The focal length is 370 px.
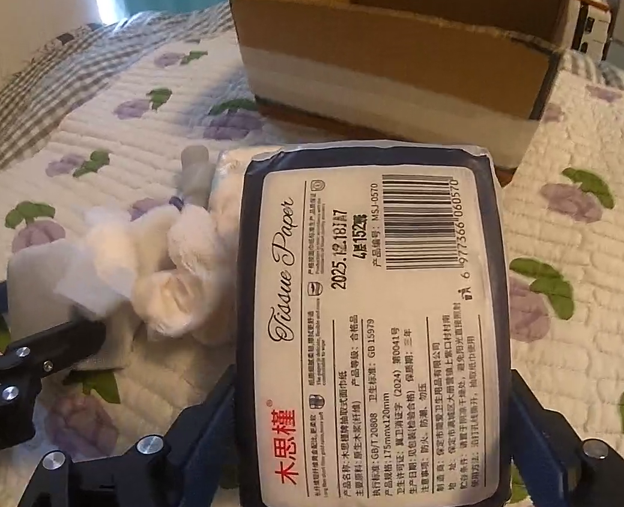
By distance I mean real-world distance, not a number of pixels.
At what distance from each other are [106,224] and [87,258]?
0.020 meters

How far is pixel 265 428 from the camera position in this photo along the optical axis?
0.299ft

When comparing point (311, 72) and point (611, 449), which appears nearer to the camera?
point (611, 449)

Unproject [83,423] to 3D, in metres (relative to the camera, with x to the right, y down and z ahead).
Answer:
(-0.125, 0.085, 0.153)

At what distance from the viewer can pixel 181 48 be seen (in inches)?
16.54

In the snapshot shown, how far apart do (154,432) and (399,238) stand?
14.4cm

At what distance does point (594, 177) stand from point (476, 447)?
249 mm

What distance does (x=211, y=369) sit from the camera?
6.51 inches

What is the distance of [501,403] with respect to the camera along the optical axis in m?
0.083

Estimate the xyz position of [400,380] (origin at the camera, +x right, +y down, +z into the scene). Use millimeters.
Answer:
(22, 33, 89)

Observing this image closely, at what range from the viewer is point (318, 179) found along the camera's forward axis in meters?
0.111

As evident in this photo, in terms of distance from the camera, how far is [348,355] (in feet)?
0.307

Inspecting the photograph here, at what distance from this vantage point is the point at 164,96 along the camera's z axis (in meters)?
0.345

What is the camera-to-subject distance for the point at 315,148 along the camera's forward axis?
0.116m

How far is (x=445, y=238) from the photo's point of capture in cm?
9.9

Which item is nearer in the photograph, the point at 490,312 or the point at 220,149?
the point at 490,312

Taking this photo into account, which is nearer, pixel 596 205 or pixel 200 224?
pixel 200 224

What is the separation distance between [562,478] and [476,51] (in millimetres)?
187

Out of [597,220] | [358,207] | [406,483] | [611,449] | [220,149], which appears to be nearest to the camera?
[611,449]

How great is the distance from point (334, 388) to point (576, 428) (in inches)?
4.99

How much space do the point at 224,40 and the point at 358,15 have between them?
32.0cm

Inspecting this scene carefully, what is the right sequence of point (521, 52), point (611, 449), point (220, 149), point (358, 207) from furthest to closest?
point (220, 149) > point (521, 52) > point (358, 207) > point (611, 449)

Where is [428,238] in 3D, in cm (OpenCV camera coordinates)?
(3.2, -0.4, 10.0)
